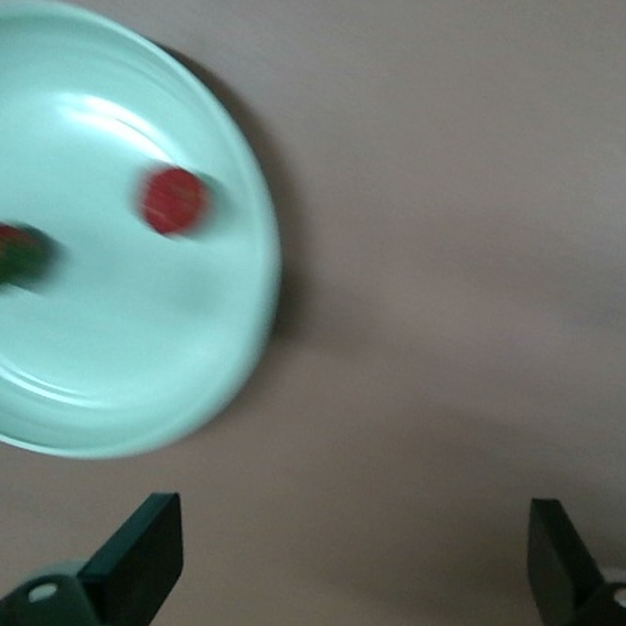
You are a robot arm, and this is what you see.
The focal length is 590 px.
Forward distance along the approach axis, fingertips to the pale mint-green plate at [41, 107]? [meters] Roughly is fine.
About 0.11 meters
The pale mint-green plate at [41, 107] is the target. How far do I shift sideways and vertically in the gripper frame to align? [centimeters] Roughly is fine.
Left by 15 centimeters and up by 14 centimeters
